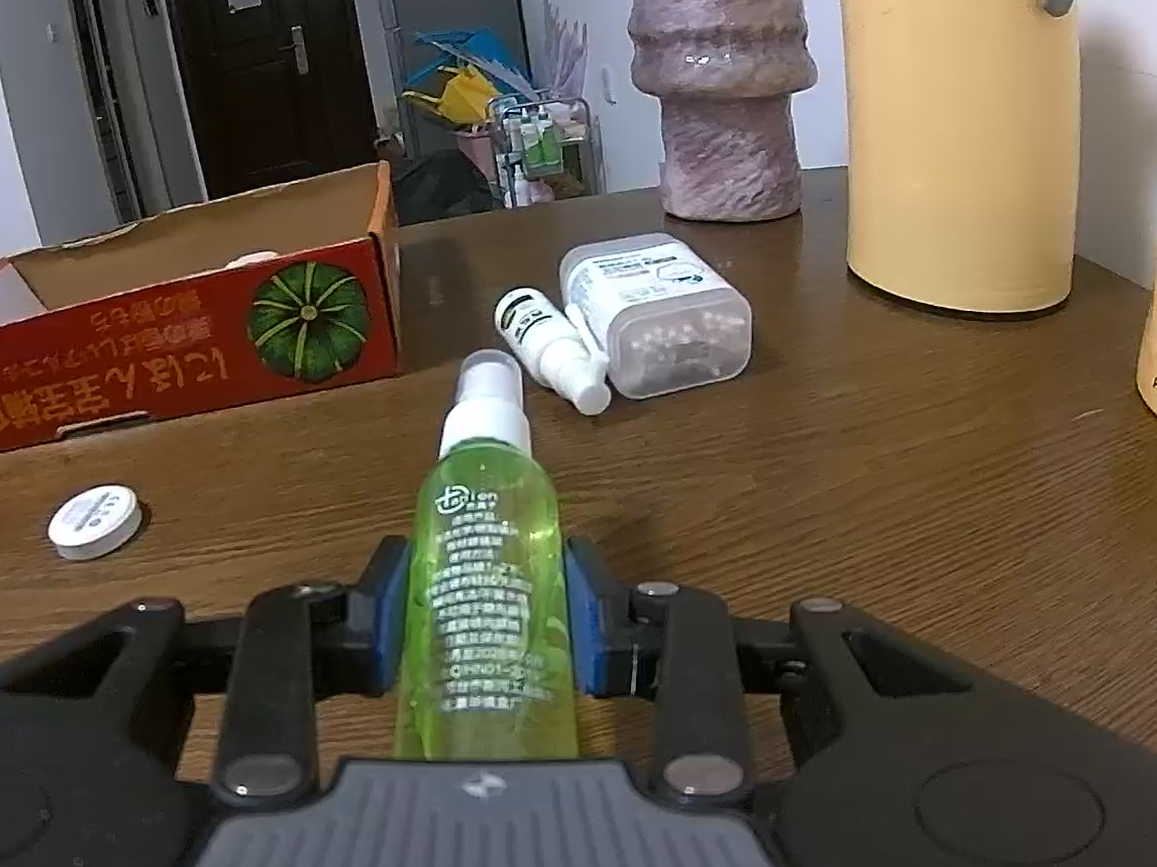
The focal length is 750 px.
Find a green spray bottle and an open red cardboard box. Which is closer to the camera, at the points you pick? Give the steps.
Green spray bottle: pixel (491, 578), depth ≈ 12.2 cm
Open red cardboard box: pixel (132, 356), depth ≈ 34.2 cm
Depths: 12.2 < 34.2
Closer to the camera: green spray bottle
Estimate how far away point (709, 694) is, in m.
0.070
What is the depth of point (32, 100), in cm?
247.8
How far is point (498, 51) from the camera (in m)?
2.481
